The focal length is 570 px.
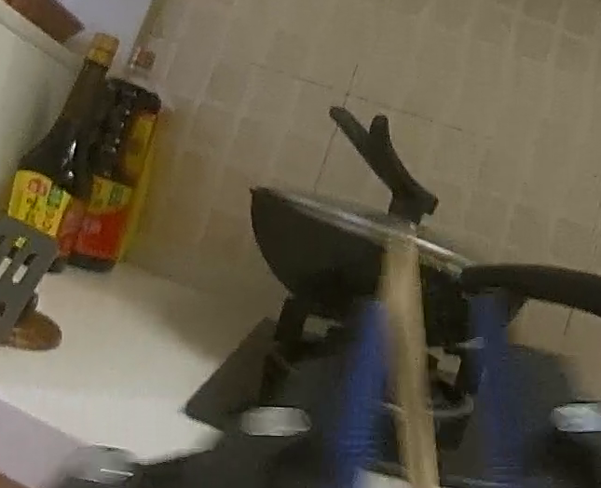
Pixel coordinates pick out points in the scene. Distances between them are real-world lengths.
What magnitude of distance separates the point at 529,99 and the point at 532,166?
11.0 cm

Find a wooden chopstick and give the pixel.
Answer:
(411, 373)

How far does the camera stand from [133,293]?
67.6 centimetres

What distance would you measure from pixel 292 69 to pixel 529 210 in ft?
1.428

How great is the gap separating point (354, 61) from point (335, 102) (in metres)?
0.073

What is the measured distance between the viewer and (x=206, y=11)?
0.874m

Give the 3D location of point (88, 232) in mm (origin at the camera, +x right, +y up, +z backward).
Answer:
(-266, 8, -682)

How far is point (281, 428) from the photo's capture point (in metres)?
0.086

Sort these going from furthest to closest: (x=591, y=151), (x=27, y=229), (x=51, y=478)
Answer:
1. (x=591, y=151)
2. (x=27, y=229)
3. (x=51, y=478)

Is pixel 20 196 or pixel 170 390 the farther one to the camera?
pixel 20 196

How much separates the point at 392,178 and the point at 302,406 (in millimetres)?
482

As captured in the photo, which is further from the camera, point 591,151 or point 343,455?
point 591,151

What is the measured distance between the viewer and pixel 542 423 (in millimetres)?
78

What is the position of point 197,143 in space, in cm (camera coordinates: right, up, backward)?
(-16.4, 15.1, -87.8)

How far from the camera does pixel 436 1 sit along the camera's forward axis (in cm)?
84.7

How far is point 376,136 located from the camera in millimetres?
500

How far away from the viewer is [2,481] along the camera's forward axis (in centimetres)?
30.2

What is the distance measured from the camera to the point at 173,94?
880 mm
